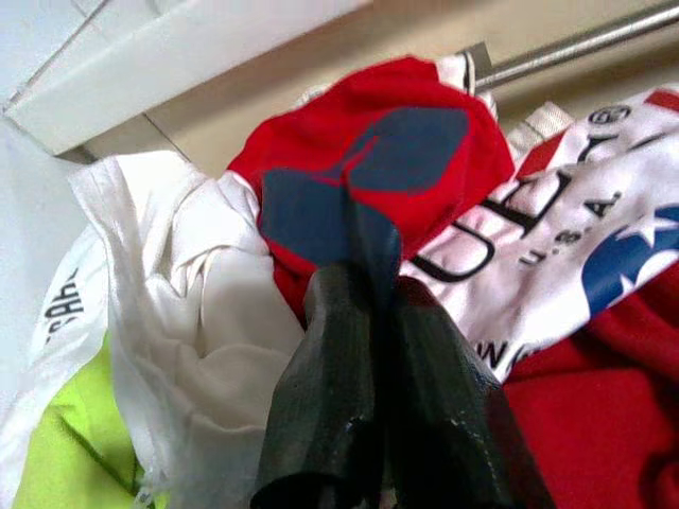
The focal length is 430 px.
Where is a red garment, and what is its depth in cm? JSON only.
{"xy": [383, 127], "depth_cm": 17.5}
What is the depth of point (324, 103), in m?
0.212
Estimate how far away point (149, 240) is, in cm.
16.5
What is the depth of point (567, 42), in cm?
20.6
